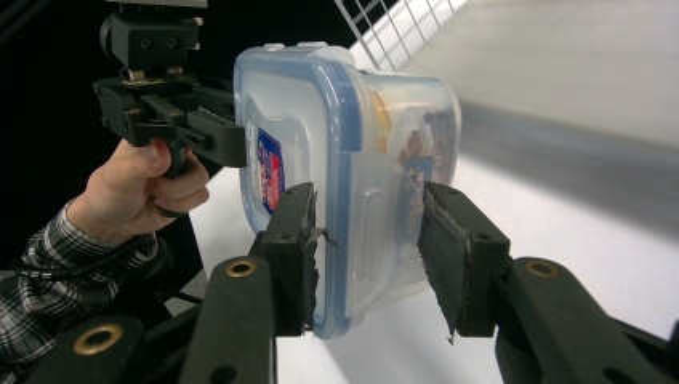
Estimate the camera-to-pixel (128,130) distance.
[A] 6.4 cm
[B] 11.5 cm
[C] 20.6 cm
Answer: C
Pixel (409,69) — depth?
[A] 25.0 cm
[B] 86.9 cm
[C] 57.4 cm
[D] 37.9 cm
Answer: D
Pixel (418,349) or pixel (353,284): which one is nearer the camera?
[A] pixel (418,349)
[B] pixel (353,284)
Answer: B
